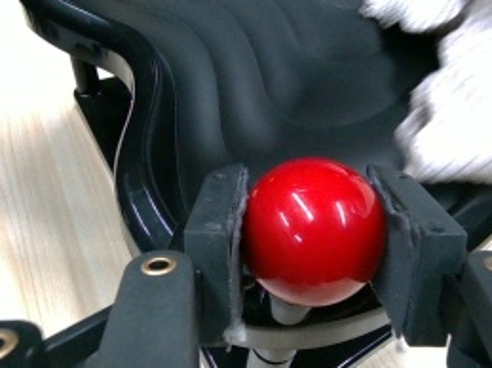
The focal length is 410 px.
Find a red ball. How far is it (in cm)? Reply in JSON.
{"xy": [312, 228], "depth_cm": 7.9}
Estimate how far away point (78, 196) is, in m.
0.264
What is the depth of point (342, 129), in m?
0.173
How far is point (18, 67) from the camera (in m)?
0.353
